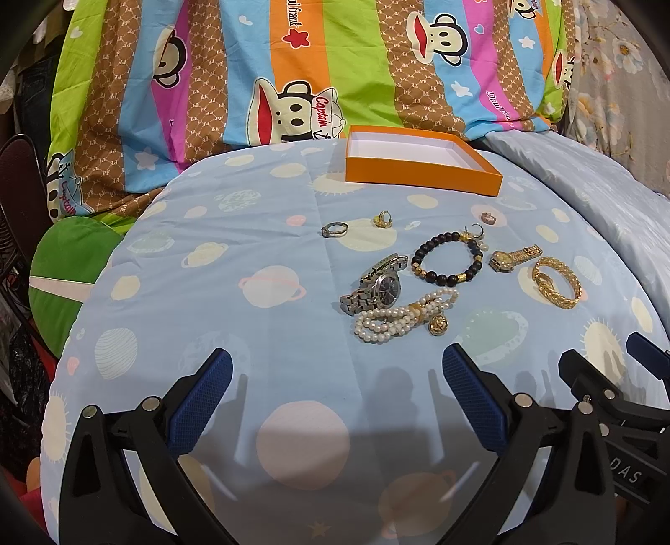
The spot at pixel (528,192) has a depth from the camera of 30.6 centimetres.
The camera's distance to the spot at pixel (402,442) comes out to 10.4 centimetres.
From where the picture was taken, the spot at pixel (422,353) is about 14.0 centimetres away.
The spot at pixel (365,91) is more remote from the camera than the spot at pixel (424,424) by 36.6 centimetres.
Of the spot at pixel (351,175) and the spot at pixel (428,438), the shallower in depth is the spot at pixel (428,438).
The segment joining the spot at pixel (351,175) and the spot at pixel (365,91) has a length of 34.8 centimetres.
